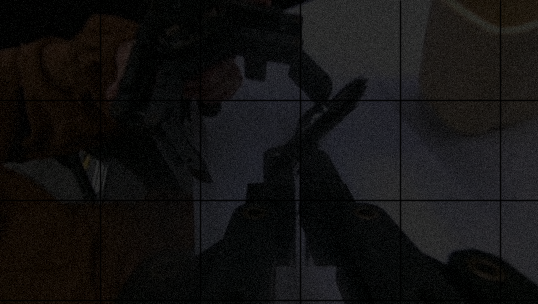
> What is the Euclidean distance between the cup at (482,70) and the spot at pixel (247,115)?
Around 9.5 in
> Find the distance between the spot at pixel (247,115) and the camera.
Around 13.9 in
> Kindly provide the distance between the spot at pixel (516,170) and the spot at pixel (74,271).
Around 17.2 in
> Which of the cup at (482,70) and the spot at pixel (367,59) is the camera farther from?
The spot at pixel (367,59)
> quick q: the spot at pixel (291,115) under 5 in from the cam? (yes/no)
No
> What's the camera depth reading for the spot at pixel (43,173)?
Around 64.4 in
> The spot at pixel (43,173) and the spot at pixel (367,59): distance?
Around 77.6 in
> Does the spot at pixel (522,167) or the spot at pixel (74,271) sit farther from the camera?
The spot at pixel (74,271)
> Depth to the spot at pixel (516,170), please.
Around 8.6 in
